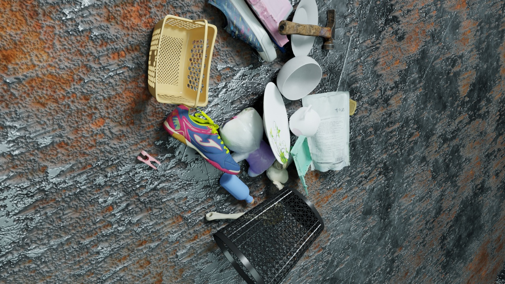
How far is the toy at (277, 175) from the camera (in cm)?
111.5
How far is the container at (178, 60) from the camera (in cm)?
79.7
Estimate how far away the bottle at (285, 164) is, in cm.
110.7
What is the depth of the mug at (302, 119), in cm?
108.9
